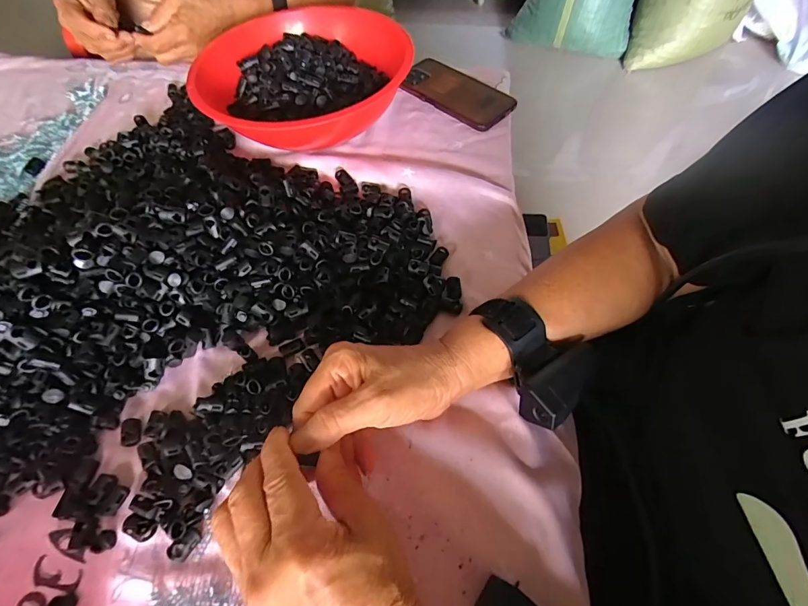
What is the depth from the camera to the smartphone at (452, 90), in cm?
52.6
